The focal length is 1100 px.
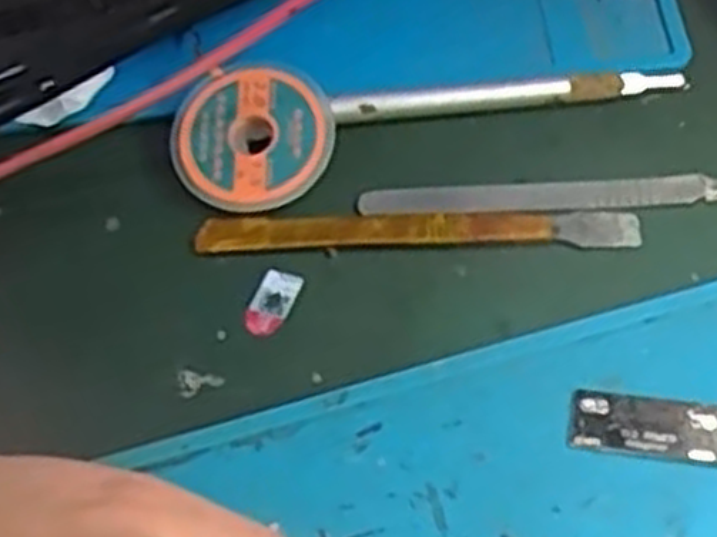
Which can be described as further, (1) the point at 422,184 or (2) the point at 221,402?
(1) the point at 422,184

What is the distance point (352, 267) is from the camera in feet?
0.980

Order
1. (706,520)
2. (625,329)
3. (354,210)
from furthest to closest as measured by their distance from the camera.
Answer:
1. (354,210)
2. (625,329)
3. (706,520)

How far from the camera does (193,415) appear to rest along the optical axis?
0.899 feet

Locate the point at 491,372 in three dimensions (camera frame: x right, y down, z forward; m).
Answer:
(0.033, 0.026, 0.271)

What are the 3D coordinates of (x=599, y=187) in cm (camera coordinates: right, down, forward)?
(6.7, -2.3, 30.4)

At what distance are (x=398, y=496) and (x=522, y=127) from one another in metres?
0.120

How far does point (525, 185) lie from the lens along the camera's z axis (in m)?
0.305

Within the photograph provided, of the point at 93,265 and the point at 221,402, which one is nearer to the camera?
the point at 221,402

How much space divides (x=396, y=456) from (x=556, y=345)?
5.0 cm

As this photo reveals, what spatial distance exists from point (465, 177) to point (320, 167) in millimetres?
41

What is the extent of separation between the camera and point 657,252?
0.292 meters

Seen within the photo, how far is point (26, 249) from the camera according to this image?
0.313 meters

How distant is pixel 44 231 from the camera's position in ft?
1.036

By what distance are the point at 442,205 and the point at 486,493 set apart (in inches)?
3.43

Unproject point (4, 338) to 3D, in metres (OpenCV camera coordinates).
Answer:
(-0.094, 0.019, 0.297)

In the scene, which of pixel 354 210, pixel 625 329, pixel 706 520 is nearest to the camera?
pixel 706 520

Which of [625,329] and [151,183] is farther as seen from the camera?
[151,183]

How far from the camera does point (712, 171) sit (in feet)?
0.999

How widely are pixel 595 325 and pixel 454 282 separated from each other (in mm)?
39

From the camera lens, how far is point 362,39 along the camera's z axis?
36.1 centimetres

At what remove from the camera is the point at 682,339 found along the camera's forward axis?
0.272m

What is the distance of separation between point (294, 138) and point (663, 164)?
104mm
